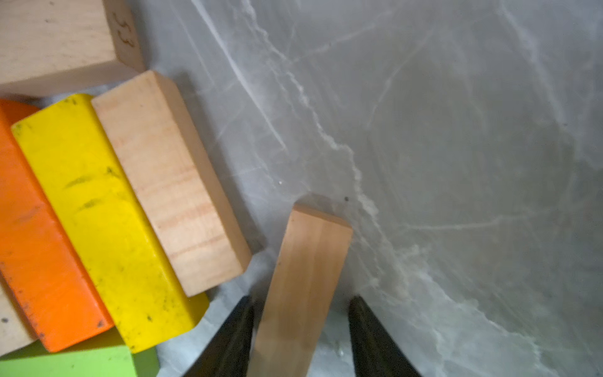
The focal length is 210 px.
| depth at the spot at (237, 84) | 0.087 m |
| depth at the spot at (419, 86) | 0.087 m |
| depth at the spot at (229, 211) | 0.090 m |
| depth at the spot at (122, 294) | 0.081 m |
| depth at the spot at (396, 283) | 0.097 m |
